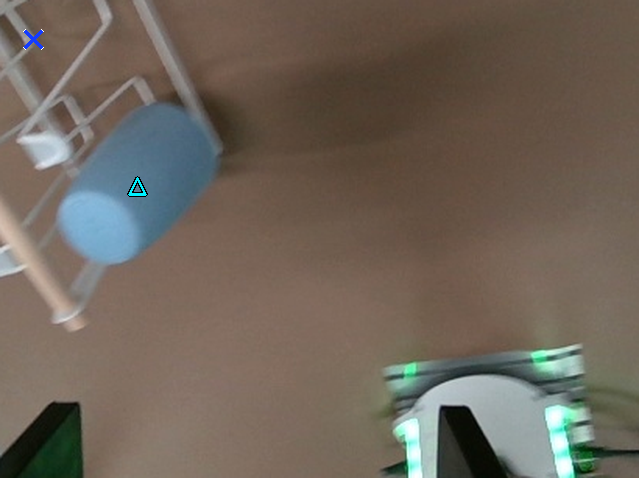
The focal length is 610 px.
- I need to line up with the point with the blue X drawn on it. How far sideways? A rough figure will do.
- left: 20 centimetres
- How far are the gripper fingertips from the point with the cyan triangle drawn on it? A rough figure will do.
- ~23 centimetres
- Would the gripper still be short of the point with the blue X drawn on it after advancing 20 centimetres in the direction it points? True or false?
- true
